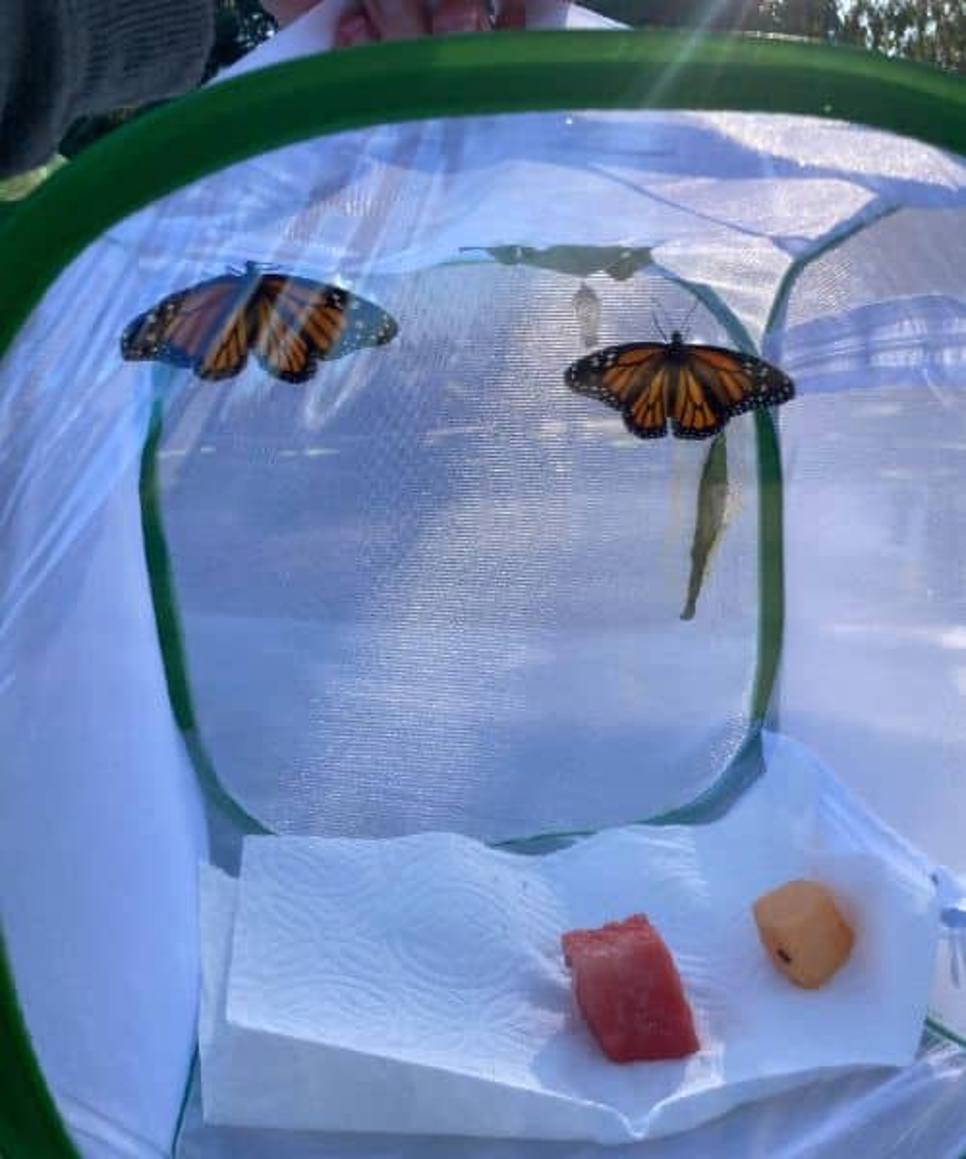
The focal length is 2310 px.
need distance the butterfly wing @ (313, 325) to the cantaloupe chunk @ (804, 932)
(in metres)
=> 0.275
How far is the white paper towel @ (491, 972) away from the red watermelon piece @ (630, 991) in metres?
=> 0.058
How far away from the viewer does the butterfly wing @ (313, 325) sit in metres?
=> 0.750
